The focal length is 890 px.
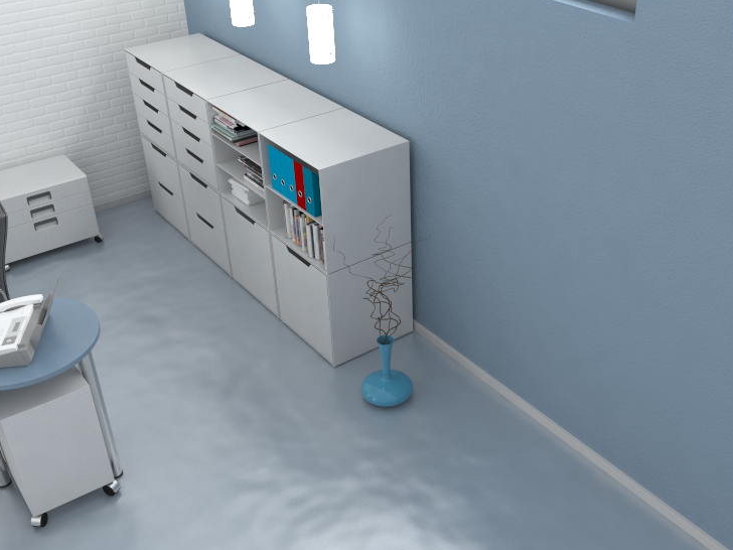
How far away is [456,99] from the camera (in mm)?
4011

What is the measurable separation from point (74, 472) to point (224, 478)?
25.0 inches

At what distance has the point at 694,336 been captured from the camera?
3289mm

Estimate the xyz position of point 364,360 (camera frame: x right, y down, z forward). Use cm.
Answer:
(-1, 45, 478)

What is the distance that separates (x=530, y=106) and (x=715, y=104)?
897 mm

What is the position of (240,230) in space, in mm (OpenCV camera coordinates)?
(-721, -257, 5178)

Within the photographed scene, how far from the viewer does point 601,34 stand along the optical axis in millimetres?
3182

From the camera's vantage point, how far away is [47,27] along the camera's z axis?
5.71 m

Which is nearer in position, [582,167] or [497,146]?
[582,167]

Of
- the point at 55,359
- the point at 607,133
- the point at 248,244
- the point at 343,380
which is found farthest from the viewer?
the point at 248,244

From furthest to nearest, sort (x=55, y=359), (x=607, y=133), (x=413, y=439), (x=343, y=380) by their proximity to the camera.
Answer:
(x=343, y=380) > (x=413, y=439) > (x=55, y=359) > (x=607, y=133)

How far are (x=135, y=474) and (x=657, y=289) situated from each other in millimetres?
2451

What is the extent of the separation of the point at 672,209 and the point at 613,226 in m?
0.31

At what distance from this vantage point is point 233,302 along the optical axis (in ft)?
17.4

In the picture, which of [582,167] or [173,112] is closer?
[582,167]

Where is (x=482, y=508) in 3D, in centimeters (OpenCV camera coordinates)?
(50, 101, 384)

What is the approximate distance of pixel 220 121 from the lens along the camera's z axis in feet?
16.3

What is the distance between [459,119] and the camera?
13.3 ft

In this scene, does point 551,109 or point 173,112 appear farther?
point 173,112

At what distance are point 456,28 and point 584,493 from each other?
6.91ft

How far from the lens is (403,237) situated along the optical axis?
182 inches

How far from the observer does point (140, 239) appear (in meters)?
6.02

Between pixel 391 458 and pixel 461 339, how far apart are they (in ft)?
2.70
